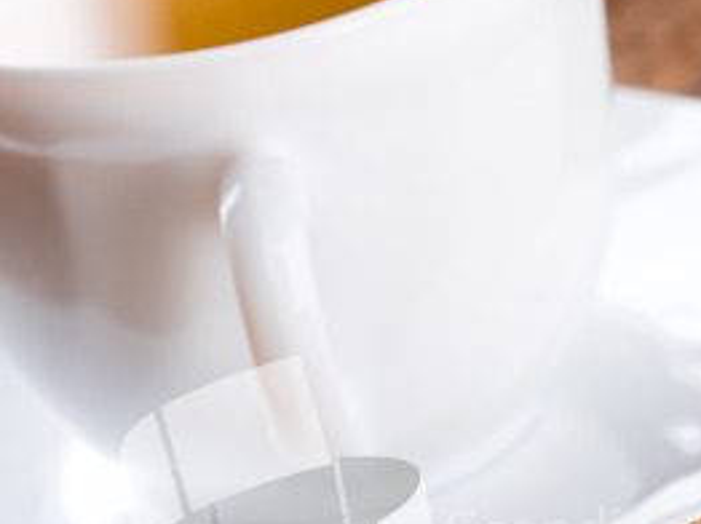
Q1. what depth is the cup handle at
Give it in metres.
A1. 0.410 metres.

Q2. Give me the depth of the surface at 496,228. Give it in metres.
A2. 0.433 metres.

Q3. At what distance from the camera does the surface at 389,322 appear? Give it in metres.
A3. 0.430 metres.

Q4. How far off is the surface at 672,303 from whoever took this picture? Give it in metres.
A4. 0.478 metres.

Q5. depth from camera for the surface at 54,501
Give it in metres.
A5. 0.455 metres.

